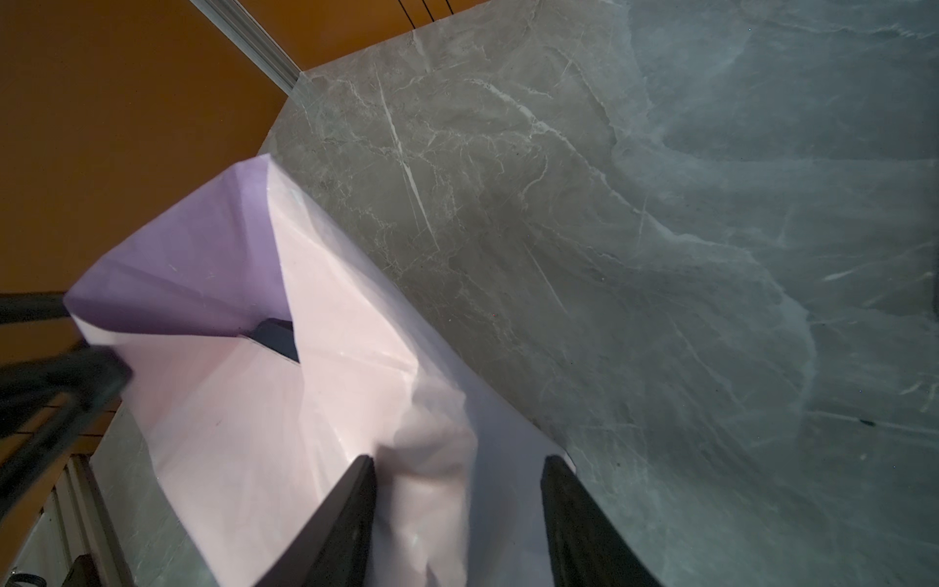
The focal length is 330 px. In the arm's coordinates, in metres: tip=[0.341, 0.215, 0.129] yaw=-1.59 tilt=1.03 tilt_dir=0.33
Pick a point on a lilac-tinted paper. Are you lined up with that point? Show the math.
Lilac-tinted paper: at (190, 278)
Going straight down, the gripper lands at: (455, 471)
Gap right in the picture ≈ -0.095 m
Gap up in the picture ≈ 0.063 m
Picture right, in the arm's axes = (cos(yaw), sin(yaw)) = (cos(-1.59), sin(-1.59)) = (-0.019, -1.000)
Picture up, in the arm's axes = (-sin(yaw), cos(yaw)) = (1.000, -0.019)
Move = gap right × picture right + gap up × picture up = -0.095 × (-0.019, -1.000) + 0.063 × (1.000, -0.019) = (0.065, 0.094) m
New position = tip + move = (0.341, 0.215) + (0.065, 0.094) = (0.406, 0.309) m
Length of the move = √(0.065² + 0.094²) = 0.114 m
Lined up (within 0.02 m)? 0.114 ≥ 0.02, so no
